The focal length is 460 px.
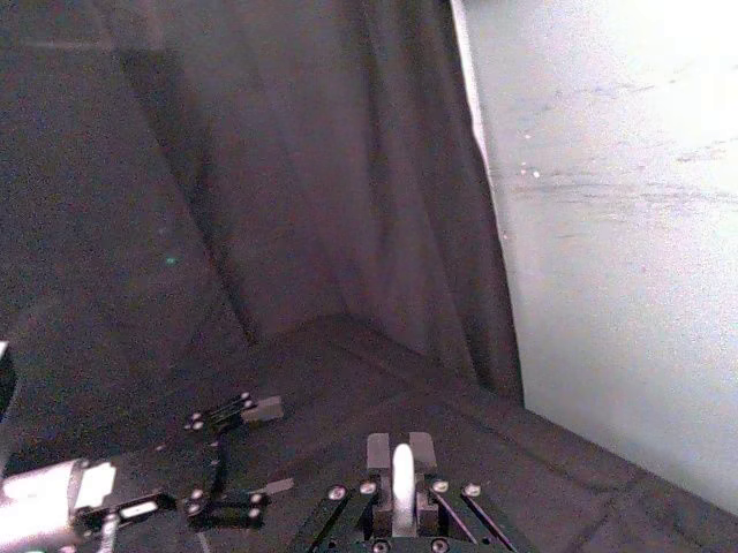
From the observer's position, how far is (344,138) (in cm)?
76.9

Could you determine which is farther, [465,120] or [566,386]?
[566,386]

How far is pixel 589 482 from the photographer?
0.381m

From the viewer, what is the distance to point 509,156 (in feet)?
2.488

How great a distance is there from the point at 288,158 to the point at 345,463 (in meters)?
0.499

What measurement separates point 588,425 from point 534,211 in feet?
1.358

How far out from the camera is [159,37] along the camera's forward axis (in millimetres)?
649

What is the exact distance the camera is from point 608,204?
2.106ft

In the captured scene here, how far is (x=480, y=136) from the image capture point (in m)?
0.781

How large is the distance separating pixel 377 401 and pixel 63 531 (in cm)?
33.9

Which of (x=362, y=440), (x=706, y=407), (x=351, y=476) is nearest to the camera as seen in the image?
(x=351, y=476)

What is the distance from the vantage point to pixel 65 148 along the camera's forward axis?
631 mm

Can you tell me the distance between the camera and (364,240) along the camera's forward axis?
0.837m

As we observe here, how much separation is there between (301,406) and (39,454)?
0.420 metres

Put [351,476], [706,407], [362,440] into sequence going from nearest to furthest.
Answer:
[351,476], [362,440], [706,407]

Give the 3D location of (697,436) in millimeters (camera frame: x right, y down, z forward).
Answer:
(482, 233, 660)

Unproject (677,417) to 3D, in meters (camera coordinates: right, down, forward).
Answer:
(0.464, 0.211, 0.675)

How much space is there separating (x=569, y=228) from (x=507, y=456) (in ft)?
1.370

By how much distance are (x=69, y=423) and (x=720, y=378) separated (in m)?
0.964

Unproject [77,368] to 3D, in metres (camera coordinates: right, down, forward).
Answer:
(-0.458, 0.143, 0.709)

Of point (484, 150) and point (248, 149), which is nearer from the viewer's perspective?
point (248, 149)

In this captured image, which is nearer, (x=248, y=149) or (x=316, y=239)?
(x=248, y=149)

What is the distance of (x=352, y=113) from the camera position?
0.758m
